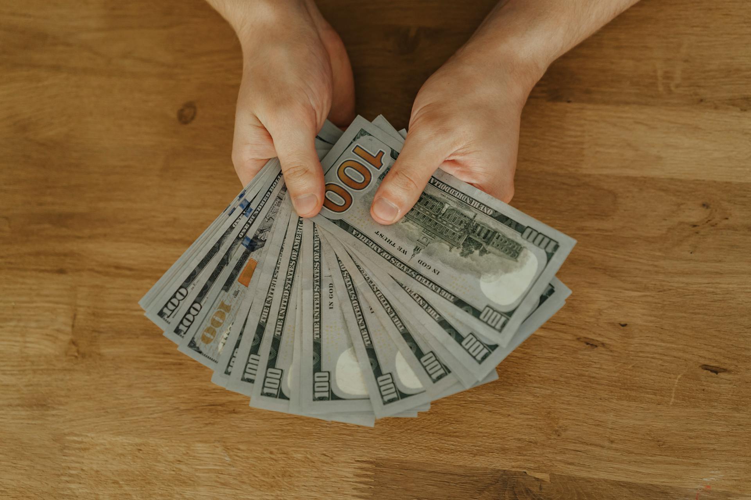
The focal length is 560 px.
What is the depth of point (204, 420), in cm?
35.1
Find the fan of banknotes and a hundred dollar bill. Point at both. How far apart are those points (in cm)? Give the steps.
Fan of banknotes: pixel (359, 290), depth ≈ 31.9 cm
Hundred dollar bill: pixel (442, 236), depth ≈ 31.7 cm
Offset across the image ≈ 5.6 cm
Depth offset = 31.9 - 31.7 = 0.2 cm
Total distance = √(offset across the image² + depth offset²) = √(5.6² + 0.2²) = 5.6 cm
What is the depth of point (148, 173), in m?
0.386
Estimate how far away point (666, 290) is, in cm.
34.9
